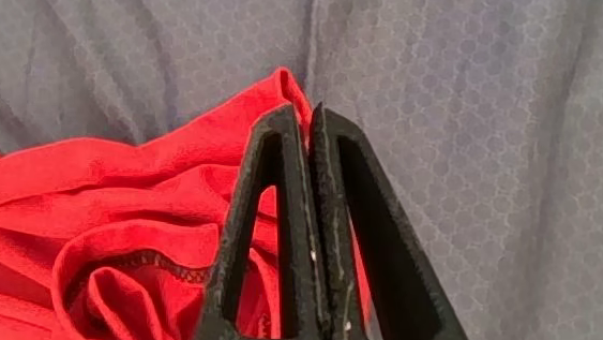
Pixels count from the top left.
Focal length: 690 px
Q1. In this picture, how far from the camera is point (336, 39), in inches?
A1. 12.5 inches

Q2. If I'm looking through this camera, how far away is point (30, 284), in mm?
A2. 310 millimeters

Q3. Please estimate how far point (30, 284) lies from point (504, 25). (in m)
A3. 0.243 meters

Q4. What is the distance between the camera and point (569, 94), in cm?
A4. 30.2 centimeters

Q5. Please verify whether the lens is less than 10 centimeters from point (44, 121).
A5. No

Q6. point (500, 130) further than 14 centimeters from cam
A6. Yes

